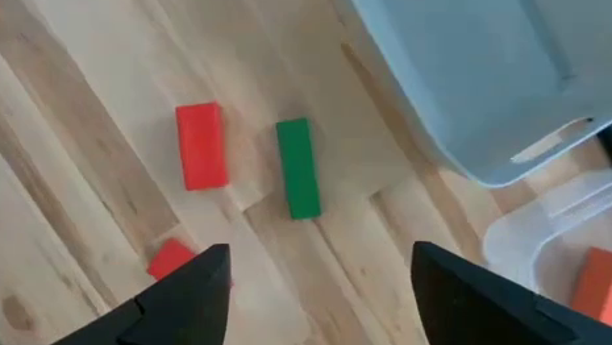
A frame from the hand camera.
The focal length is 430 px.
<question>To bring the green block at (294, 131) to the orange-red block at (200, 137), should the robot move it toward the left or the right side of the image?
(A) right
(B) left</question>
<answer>(B)</answer>
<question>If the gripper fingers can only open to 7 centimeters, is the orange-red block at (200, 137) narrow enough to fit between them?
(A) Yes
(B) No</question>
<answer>(A)</answer>
